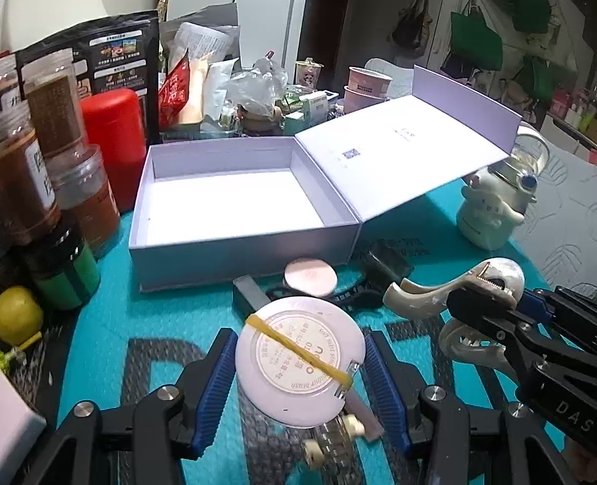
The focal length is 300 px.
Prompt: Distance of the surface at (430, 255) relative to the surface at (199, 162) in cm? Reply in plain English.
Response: Looks like 35.3 centimeters.

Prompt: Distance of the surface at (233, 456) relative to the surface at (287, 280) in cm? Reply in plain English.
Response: Looks like 16.0 centimeters.

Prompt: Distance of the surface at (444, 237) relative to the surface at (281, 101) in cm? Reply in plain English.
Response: Looks like 42.7 centimeters.

